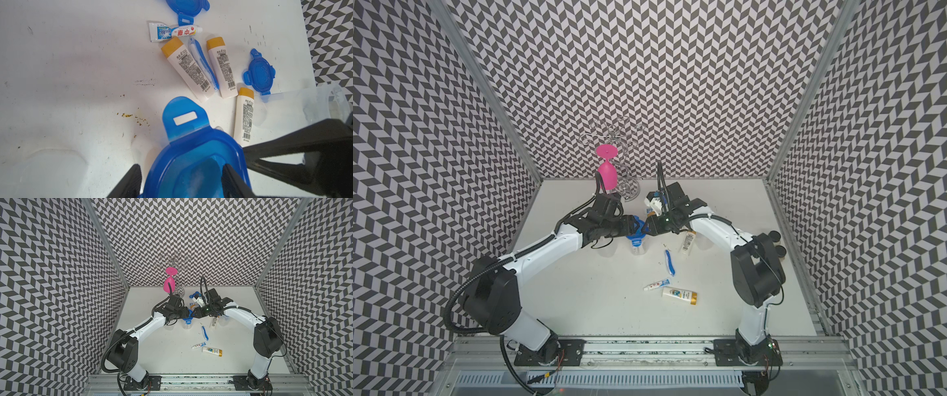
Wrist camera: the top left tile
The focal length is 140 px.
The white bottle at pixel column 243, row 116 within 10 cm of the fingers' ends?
nope

